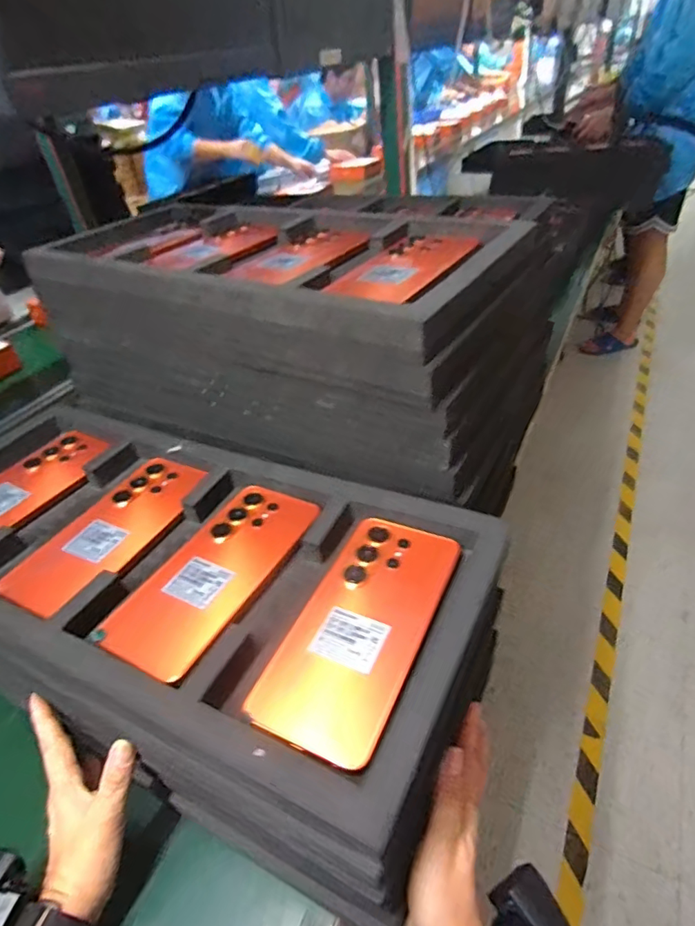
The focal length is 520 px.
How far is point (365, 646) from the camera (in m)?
0.324
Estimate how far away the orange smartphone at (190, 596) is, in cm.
37.5
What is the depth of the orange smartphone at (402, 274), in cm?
44.5
